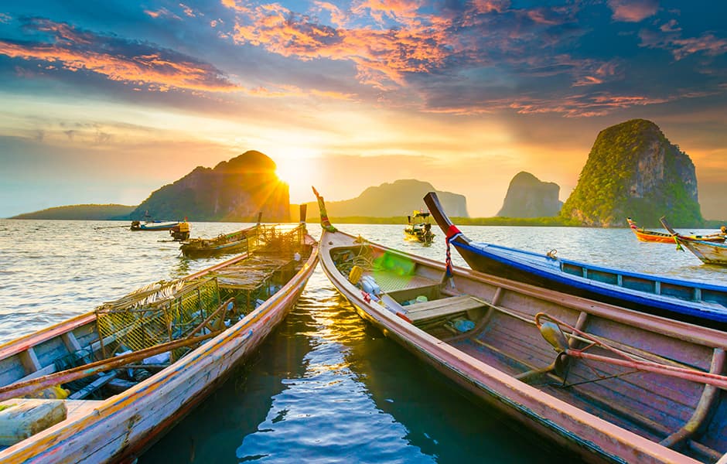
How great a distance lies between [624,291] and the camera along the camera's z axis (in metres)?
5.83

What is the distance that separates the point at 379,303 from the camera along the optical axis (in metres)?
6.95

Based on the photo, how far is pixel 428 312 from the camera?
6.44 m

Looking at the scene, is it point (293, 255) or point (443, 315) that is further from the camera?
point (293, 255)

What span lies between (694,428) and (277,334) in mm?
7756

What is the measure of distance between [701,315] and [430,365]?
4294mm

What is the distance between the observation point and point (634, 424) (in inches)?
153

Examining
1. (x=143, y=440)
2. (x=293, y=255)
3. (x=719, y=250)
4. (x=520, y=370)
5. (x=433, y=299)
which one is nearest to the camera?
(x=143, y=440)

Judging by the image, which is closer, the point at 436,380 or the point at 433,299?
the point at 436,380

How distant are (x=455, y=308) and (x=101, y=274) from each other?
21.2m

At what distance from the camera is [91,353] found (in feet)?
16.4

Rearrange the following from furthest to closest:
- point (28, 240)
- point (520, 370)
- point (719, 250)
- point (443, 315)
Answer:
point (28, 240) → point (719, 250) → point (443, 315) → point (520, 370)

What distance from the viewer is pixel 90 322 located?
209 inches

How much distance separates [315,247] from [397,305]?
9.62 meters

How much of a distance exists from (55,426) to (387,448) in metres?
3.56

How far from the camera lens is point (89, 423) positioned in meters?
2.77

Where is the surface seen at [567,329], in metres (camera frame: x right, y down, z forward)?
(3.46, 1.65, 5.43)

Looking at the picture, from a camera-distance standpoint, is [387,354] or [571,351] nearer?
[571,351]

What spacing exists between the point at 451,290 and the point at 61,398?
750 centimetres

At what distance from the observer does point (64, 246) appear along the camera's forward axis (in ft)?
119

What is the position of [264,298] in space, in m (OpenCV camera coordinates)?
(-2.87, 1.92, 9.30)

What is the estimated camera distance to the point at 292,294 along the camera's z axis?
8.39 m

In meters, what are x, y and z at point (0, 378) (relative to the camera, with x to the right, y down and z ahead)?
(-4.54, 1.83, 4.00)
